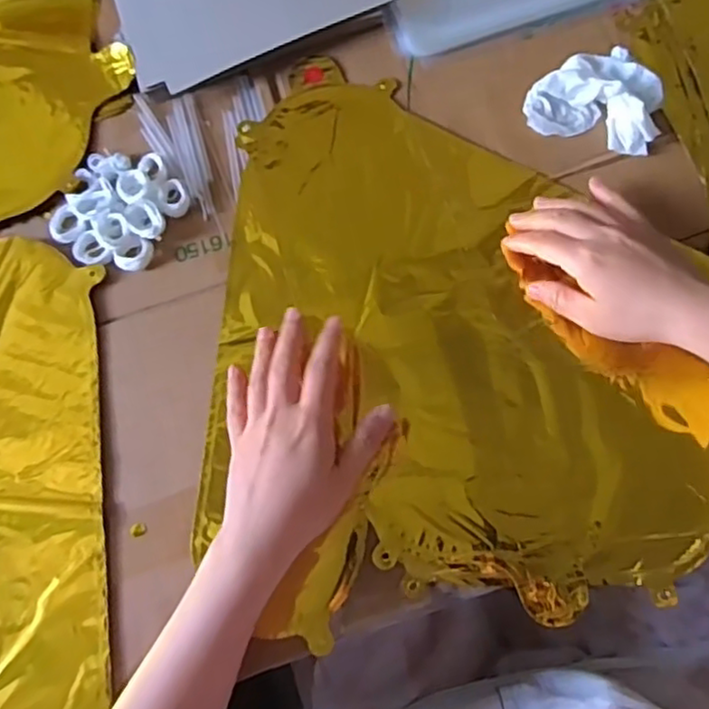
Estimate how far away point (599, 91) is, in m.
0.470
